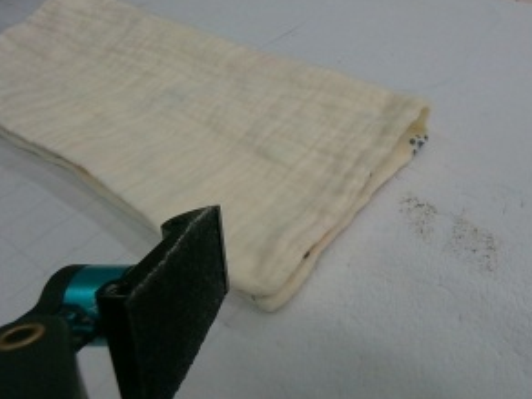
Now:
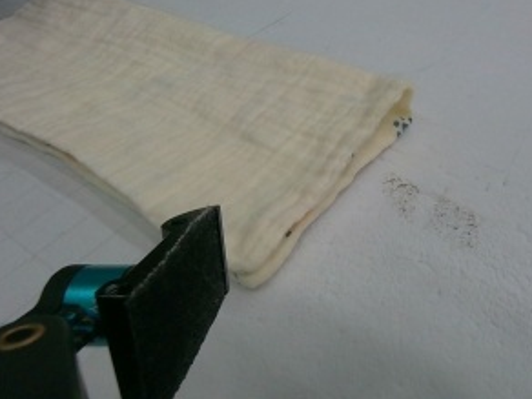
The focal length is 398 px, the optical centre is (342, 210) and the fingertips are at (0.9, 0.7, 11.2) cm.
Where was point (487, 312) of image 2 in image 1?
[509, 339]
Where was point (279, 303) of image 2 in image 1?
[298, 327]
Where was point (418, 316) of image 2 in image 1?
[439, 342]
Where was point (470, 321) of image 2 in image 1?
[493, 349]
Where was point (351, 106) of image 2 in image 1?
[367, 123]
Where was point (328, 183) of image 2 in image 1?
[347, 202]
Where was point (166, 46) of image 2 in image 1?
[179, 57]
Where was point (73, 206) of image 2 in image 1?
[85, 222]
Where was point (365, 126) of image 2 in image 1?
[383, 145]
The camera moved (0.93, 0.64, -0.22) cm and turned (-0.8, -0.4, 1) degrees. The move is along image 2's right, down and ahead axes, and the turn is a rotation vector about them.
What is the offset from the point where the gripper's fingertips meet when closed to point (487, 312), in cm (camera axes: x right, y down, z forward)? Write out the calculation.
Same point in image 1: (509, 339)
Lens distortion: small
Without the rotation = (509, 339) rotated by (0.8, 0.4, -1) degrees = (514, 330)
Shift in x = 514 − 487 = 27 px
Pixels from centre = 514 − 342 = 172 px
Depth = (focal length × move right − pixels from centre × move ahead) / shift = (398 × 0.93 − 172 × (-0.22)) / 27 = (370.14 − (-37.84)) / 27 = 407.98 / 27 = 15.1 cm
Right of the camera = (x − centre x) × depth / focal length = (487 − 342) × 15.1 / 398 = 5.5 cm
Down from the camera = (y − centre y) × depth / focal length = (312 − 210) × 15.1 / 398 = 3.9 cm
From the fingertips = (right, down, depth) − fingertips = (5.5, 3.9, 15.1) − (0.9, 0.7, 11.2) = (4.6, 3.2, 3.9) cm
Is that point where the fingertips would close? no
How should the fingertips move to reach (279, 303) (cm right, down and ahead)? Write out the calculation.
Same point in image 1: (298, 327)
Lens distortion: small
Without the rotation = (298, 327) rotated by (0.8, 0.4, -1) degrees = (303, 322)
Shift in x = 303 − 279 = 24 px
Pixels from centre = 303 − 342 = -39 px
Depth = (focal length × move right − pixels from centre × move ahead) / shift = (398 × 0.93 − (-39) × (-0.22)) / 24 = (370.14 − 8.58) / 24 = 361.56 / 24 = 15.1 cm
Right of the camera = (x − centre x) × depth / focal length = (279 − 342) × 15.1 / 398 = -2.4 cm
Down from the camera = (y − centre y) × depth / focal length = (303 − 210) × 15.1 / 398 = 3.5 cm
From the fingertips = (right, down, depth) − fingertips = (-2.4, 3.5, 15.1) − (0.9, 0.7, 11.2) = (-3.3, 2.8, 3.9) cm
Is that point where the fingertips would close? no
